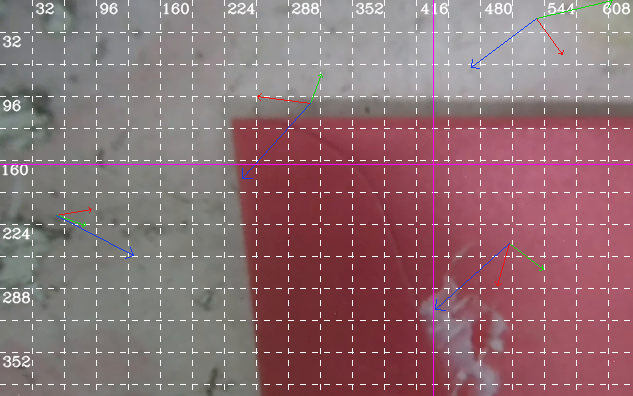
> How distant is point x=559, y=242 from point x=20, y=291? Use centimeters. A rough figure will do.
9 cm.
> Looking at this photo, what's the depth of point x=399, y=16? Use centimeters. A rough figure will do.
7 cm.
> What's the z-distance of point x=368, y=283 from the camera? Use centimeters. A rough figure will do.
8 cm.
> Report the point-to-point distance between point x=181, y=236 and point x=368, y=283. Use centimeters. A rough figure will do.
3 cm.
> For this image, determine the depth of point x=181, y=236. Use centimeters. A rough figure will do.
8 cm.
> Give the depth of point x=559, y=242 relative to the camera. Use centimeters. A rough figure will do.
7 cm.
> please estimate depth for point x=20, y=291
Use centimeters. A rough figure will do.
8 cm.
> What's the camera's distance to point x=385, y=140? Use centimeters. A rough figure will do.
7 cm.
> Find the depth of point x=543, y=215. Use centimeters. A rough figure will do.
7 cm.
